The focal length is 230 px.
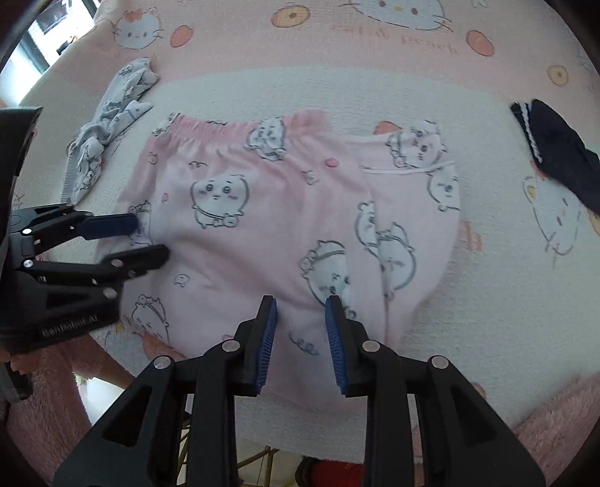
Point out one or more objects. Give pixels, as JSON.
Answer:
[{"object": "pink fuzzy rug", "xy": [555, 420]}]

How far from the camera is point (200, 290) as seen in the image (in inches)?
5.40

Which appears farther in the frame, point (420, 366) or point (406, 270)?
point (406, 270)

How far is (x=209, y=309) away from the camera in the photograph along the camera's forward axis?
13.3cm

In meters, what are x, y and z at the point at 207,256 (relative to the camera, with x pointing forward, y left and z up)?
(0.138, 0.058, -0.006)

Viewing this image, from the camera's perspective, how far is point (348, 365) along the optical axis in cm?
7.0

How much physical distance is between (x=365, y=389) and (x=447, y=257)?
102 mm

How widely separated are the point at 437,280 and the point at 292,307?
0.294ft

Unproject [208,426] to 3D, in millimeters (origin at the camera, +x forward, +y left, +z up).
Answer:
(43, 23, -46)

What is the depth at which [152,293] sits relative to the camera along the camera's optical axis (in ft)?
0.461

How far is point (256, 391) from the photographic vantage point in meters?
0.066

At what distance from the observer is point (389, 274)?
127mm

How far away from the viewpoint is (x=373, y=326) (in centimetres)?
11.7

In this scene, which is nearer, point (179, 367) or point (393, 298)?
point (179, 367)

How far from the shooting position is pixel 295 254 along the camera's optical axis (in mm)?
131

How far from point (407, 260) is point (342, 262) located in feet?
0.134

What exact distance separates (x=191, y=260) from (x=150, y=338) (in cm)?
7.4
